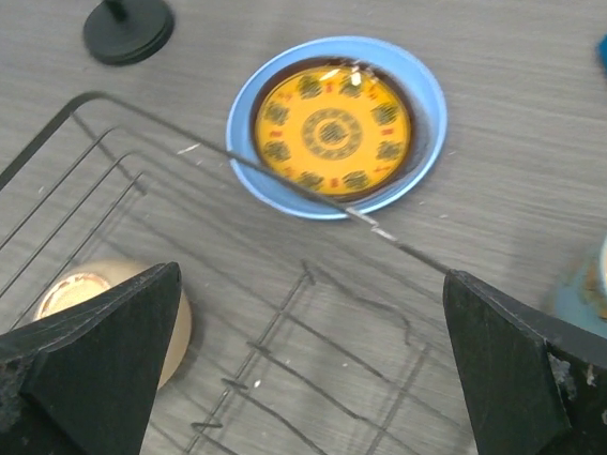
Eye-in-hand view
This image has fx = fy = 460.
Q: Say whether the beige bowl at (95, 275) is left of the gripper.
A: Yes
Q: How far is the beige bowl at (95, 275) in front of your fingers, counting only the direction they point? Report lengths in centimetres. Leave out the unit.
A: 10
